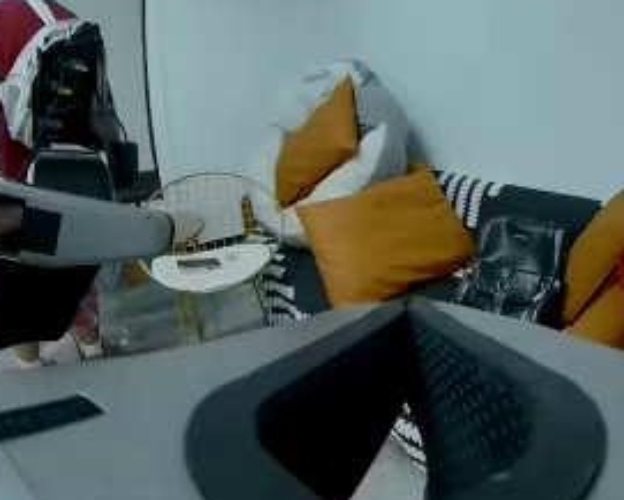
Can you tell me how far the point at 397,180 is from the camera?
118.3cm

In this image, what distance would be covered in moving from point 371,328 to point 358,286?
929 millimetres

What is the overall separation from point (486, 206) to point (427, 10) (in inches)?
33.11

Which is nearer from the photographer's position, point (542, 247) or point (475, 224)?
point (542, 247)

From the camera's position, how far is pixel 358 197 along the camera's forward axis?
113.8 centimetres

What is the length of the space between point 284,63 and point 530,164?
6.471ft

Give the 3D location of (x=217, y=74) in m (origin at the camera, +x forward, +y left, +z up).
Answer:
(2.203, 0.695, 1.129)

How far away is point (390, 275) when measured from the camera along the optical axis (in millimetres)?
1043

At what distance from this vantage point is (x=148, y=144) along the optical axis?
2.315 metres

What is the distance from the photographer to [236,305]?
6.389 ft

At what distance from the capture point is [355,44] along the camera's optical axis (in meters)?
1.635

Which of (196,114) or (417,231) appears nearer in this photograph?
(417,231)

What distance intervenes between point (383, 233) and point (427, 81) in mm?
690

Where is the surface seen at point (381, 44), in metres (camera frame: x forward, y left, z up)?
(1.450, -0.299, 0.971)

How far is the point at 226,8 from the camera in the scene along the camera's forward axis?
2.065 meters

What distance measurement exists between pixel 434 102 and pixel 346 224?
2.113 feet

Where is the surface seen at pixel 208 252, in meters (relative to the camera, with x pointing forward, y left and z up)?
(1.413, 0.397, -0.017)

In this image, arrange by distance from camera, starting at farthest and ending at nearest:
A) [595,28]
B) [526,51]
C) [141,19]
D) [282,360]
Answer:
1. [141,19]
2. [526,51]
3. [595,28]
4. [282,360]

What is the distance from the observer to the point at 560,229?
2.479 feet

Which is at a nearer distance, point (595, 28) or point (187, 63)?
point (595, 28)

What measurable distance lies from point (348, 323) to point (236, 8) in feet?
8.637

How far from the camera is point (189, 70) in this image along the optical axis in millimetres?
2146

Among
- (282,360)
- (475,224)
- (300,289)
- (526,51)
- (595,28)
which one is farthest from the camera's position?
(300,289)
